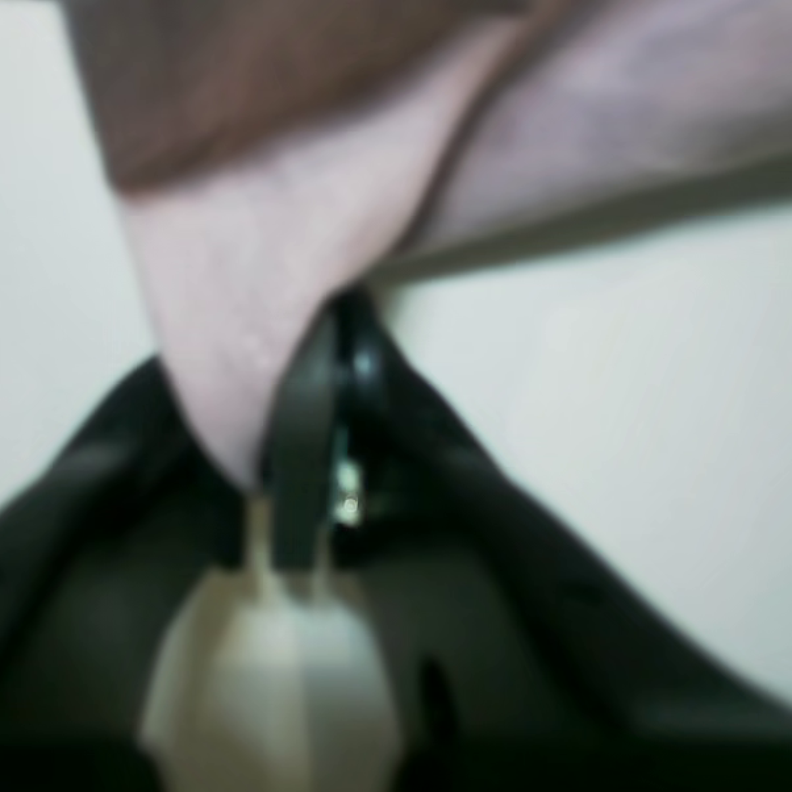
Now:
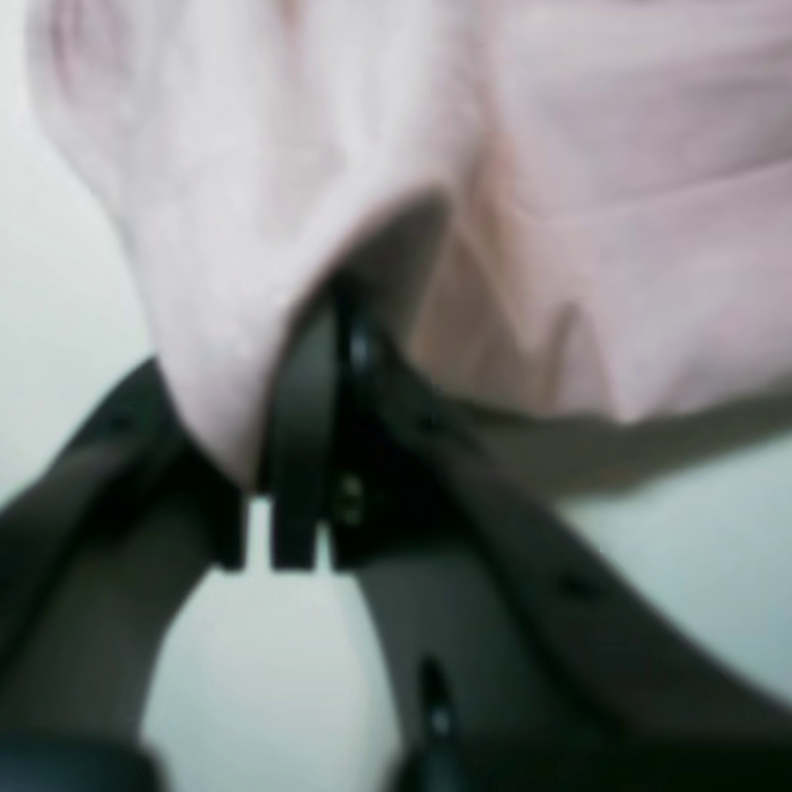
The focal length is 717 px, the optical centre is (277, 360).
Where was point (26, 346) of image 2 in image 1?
out of view
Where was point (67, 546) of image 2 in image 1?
on the gripper
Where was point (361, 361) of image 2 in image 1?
on the gripper
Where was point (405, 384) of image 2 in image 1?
on the gripper
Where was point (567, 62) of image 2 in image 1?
out of view
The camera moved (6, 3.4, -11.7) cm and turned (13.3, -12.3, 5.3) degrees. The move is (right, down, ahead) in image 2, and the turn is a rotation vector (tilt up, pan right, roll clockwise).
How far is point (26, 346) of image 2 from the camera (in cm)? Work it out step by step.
Same point in image 1: out of view, so can't triangulate
Depth by eye ≈ 25.8 cm
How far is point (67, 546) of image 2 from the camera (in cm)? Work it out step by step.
Same point in image 1: it moves with the camera, so can't triangulate
Depth by eye ≈ 6.8 cm
